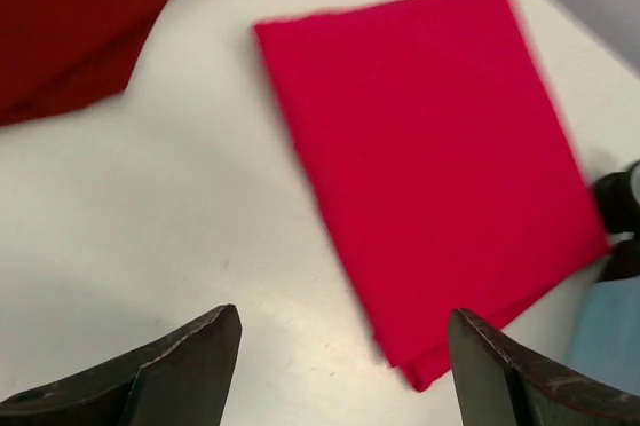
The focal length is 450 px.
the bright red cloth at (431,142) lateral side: right
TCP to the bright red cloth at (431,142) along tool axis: 7.4 inches
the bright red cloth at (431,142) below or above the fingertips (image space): above
